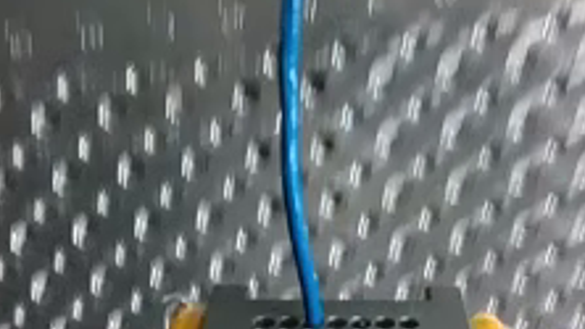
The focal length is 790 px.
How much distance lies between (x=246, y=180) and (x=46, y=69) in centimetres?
6.5

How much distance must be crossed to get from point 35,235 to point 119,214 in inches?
1.13

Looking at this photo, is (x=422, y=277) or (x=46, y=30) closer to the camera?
(x=46, y=30)

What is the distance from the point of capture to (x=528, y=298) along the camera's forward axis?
26.5 centimetres

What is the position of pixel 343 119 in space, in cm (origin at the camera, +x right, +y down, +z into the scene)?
(1.5, -1.3, 23.5)

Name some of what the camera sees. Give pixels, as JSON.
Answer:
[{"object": "blue cable", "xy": [296, 106]}]

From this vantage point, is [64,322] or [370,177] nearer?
[370,177]

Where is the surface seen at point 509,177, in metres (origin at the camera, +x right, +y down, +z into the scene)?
(0.067, 0.004, 0.244)

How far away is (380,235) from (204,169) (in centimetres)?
6.0

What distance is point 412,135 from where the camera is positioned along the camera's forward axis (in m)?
0.24

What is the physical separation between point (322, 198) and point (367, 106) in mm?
33

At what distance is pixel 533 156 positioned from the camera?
24.0cm

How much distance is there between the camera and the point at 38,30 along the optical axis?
226 mm

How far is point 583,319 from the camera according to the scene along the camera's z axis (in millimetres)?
269

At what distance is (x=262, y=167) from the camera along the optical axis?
0.24 m

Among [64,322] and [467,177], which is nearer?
[467,177]

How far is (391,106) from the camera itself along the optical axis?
0.23 meters

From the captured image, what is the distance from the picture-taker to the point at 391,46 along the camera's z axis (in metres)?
0.23
